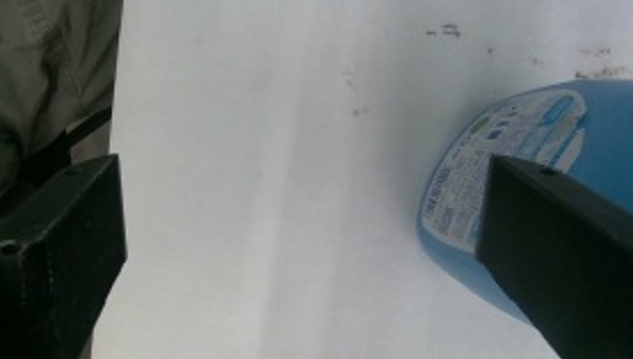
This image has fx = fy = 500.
the bottle at (615, 133) vs point (446, 222) farther - point (446, 222)
depth of point (90, 17) - 32.7 centimeters
Euclidean point (21, 291)–point (170, 163) - 17.5 centimeters
point (170, 163) range from camera - 23.3 centimeters
distance from camera to point (439, 193) - 21.8 centimeters
distance camera to point (286, 129) - 23.5 centimeters
straight-line distance the bottle at (615, 133) to point (609, 225) - 6.1 centimeters
distance point (439, 193) to point (286, 129) - 7.4 centimeters
